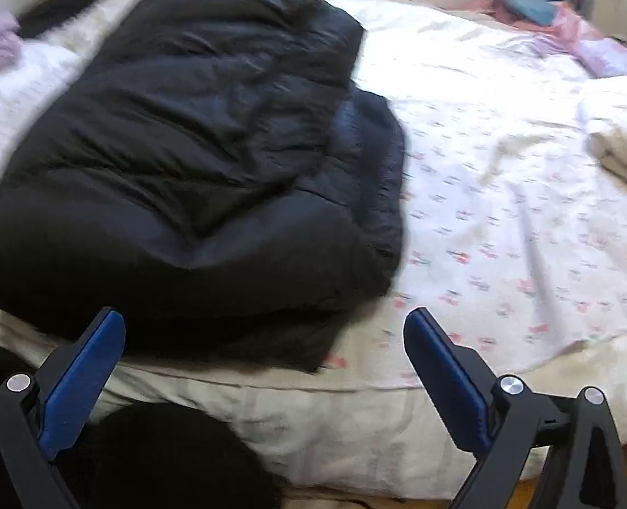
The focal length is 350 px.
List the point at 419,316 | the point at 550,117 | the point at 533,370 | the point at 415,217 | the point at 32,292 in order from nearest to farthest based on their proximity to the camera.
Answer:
the point at 419,316 < the point at 32,292 < the point at 533,370 < the point at 415,217 < the point at 550,117

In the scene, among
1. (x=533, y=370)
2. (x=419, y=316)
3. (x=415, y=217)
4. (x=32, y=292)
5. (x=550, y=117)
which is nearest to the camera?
(x=419, y=316)

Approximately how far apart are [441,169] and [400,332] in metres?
0.185

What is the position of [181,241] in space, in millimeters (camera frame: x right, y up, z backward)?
(-60, 5, -149)

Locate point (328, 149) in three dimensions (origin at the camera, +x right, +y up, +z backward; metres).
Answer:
(0.012, 0.071, -0.228)

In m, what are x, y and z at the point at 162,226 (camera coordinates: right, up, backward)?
(-0.069, 0.012, -0.147)

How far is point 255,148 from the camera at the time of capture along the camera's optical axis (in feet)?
0.580

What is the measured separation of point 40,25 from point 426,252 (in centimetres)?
110.2

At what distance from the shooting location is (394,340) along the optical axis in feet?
0.710

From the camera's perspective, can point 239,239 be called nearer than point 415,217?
Yes

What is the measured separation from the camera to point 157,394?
0.200 metres

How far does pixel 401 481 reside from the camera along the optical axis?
19.3 cm

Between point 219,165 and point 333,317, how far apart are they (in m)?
0.109

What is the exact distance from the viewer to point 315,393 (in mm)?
204

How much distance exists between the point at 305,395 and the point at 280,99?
182mm

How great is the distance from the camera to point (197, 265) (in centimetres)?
14.0

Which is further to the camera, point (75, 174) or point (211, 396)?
point (211, 396)

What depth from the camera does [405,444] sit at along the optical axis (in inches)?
7.63

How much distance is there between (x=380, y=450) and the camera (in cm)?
19.8

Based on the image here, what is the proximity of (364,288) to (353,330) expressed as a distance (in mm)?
41

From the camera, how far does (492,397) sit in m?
0.070

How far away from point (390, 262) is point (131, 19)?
0.290 meters

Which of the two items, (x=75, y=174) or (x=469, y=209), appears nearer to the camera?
(x=75, y=174)
